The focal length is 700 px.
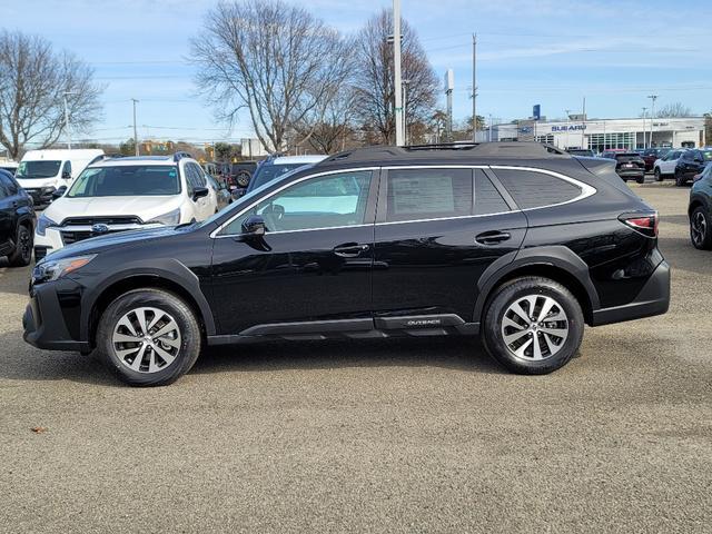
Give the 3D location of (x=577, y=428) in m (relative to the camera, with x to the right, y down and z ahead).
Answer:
(1.40, 1.02, 4.38)

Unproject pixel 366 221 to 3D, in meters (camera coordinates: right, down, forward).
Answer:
(0.08, -0.35, 5.47)

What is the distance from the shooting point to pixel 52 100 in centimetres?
5588

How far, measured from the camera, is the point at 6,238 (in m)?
11.6

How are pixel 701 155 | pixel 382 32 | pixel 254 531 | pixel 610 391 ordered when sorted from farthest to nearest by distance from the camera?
pixel 382 32
pixel 701 155
pixel 610 391
pixel 254 531

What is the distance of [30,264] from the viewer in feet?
42.5

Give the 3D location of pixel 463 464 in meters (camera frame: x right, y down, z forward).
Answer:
(0.60, 1.11, 3.92)

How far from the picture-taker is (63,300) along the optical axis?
5418 mm

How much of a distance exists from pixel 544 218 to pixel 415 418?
6.47 ft

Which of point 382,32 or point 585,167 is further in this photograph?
point 382,32

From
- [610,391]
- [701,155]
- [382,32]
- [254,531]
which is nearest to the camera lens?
[254,531]

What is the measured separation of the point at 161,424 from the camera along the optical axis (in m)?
4.66

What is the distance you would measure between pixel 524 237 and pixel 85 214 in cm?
607

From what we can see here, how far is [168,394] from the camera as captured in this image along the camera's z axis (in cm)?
527

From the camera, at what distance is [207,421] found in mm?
4695

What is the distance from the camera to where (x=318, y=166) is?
568cm

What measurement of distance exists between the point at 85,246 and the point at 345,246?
215cm

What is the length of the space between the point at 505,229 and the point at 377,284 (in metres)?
1.09

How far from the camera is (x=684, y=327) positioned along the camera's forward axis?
6777mm

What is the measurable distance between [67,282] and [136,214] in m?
3.82

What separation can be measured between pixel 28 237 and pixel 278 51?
92.5 feet

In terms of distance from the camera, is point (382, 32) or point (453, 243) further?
point (382, 32)

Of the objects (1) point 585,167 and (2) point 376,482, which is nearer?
(2) point 376,482
